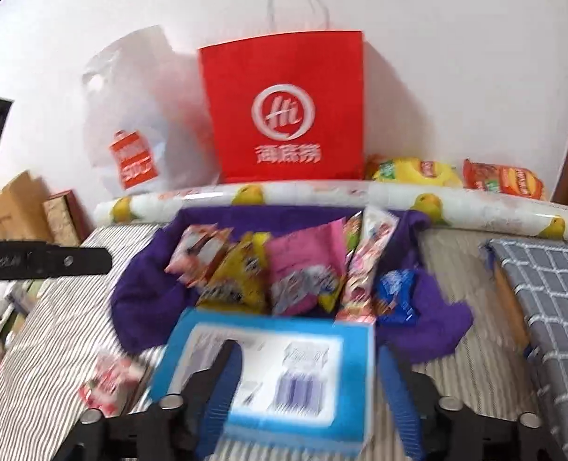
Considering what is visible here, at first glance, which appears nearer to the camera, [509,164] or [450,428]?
[450,428]

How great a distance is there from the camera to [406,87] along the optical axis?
1.372 ft

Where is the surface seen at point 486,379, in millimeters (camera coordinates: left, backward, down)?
(-183, -187, 129)

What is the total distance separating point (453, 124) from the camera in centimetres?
43.3

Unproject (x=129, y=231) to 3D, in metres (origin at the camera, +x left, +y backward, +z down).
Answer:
(0.282, -0.475, -0.007)

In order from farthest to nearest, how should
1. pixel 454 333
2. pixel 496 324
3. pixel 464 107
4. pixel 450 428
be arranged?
pixel 464 107, pixel 496 324, pixel 454 333, pixel 450 428

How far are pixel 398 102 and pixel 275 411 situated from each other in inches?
19.14

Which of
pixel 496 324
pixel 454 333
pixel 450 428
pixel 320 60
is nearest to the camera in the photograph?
pixel 450 428

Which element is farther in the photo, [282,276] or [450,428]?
[282,276]

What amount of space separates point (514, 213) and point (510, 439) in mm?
407

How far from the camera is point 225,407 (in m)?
0.082

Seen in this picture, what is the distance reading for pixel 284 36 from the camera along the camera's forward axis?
0.319m

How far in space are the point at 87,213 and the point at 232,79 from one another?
2.174ft

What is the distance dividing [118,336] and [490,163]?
0.657 m

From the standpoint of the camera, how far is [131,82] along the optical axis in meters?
0.347

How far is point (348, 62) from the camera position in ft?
1.067

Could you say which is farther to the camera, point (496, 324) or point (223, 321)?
point (496, 324)

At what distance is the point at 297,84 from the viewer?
0.355 metres

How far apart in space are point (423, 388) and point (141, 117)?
0.471 metres

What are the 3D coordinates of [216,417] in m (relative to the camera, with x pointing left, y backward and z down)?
(0.022, -0.073, 0.056)

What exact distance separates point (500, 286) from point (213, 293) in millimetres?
318

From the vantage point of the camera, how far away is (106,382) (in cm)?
21.3

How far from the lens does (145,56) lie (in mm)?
340
